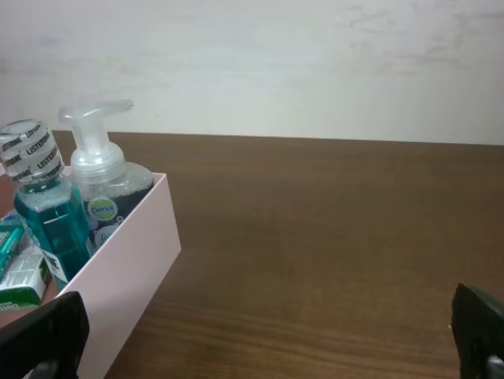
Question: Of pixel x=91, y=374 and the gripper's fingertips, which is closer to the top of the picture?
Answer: the gripper's fingertips

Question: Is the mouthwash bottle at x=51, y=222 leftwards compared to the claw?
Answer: yes

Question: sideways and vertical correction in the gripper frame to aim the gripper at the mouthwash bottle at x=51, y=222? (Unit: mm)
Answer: left 127 / down 43

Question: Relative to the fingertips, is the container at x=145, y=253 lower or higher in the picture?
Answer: higher

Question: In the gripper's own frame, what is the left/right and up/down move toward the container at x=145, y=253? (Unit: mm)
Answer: left 97 / down 114

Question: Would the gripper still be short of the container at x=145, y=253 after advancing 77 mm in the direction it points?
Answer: yes

